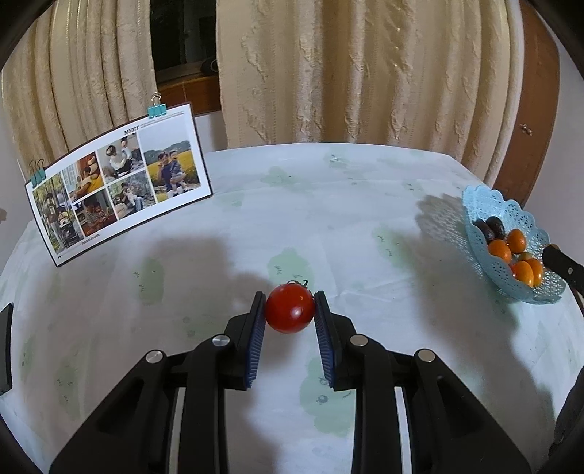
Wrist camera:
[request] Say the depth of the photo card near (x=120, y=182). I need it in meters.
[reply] 0.232 meters.
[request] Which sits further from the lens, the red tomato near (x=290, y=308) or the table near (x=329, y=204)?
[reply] The table.
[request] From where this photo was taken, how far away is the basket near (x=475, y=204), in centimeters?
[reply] 25.1 centimeters.
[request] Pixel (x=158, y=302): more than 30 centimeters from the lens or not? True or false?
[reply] False.
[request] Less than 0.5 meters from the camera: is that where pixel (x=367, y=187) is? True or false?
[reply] True.
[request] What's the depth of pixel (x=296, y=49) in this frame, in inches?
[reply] 14.7 inches.
